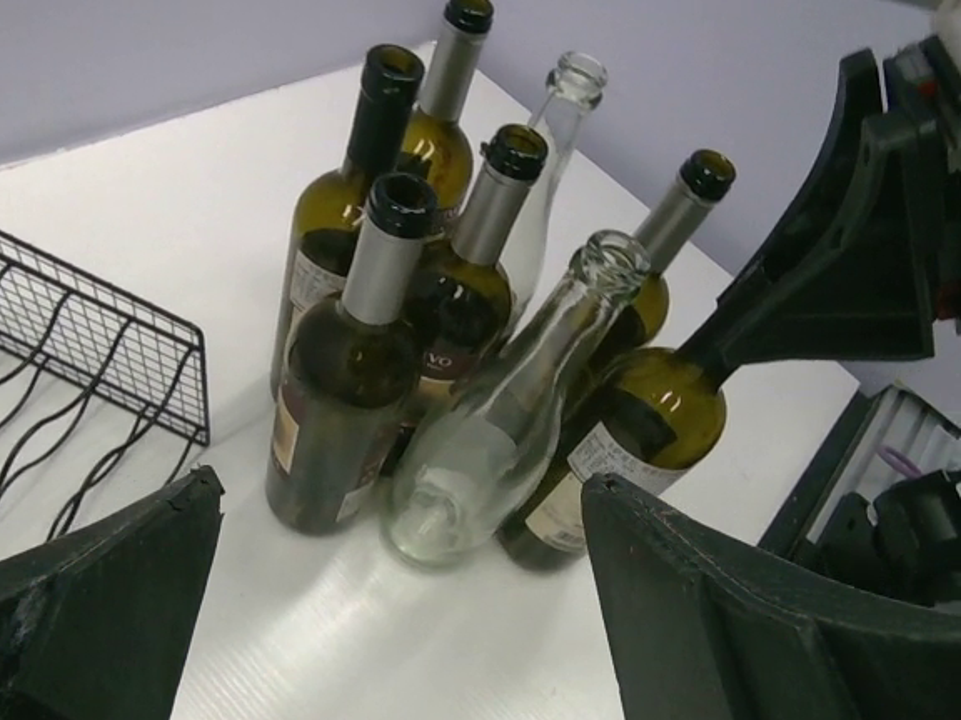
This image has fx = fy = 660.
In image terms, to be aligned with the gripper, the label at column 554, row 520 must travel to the left.
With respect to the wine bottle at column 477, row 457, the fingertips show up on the left side of the frame.
